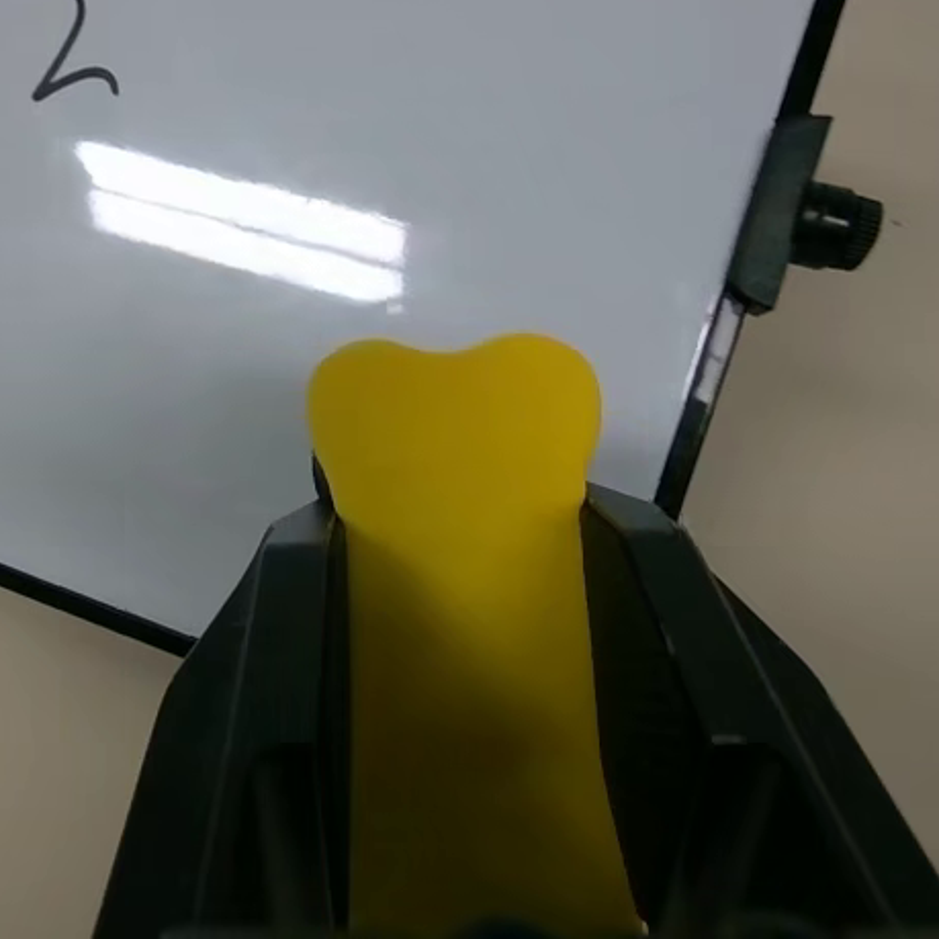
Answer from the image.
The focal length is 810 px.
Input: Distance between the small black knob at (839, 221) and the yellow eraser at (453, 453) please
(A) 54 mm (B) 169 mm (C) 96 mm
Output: (C) 96 mm
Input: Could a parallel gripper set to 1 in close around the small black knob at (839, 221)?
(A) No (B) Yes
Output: (B) Yes
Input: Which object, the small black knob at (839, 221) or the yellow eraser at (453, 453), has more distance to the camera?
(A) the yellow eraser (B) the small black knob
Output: (B) the small black knob
